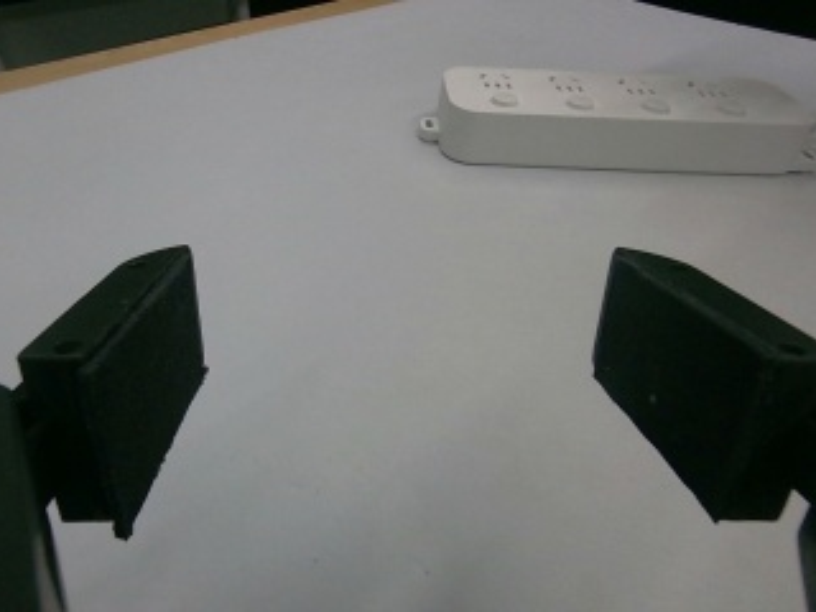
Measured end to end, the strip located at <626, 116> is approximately 21 centimetres.
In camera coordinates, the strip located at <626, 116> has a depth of 30 centimetres.
